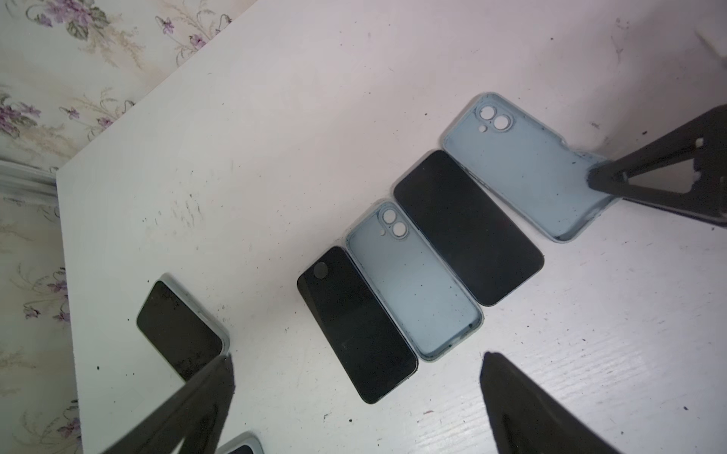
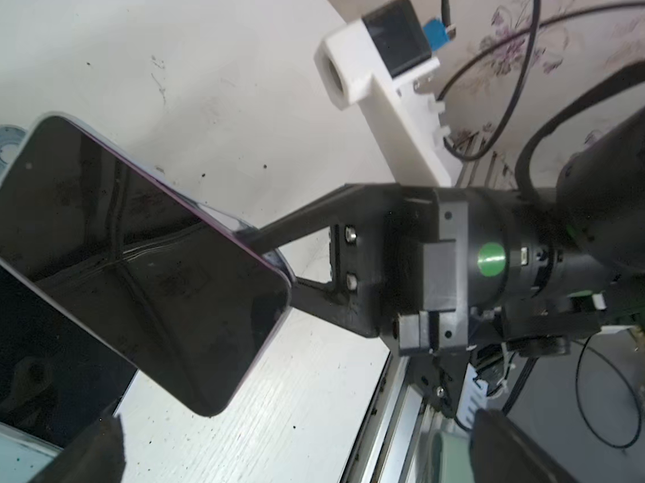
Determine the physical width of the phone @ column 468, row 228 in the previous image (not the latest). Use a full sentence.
The width of the phone @ column 468, row 228 in the previous image (not the latest) is 0.072m.

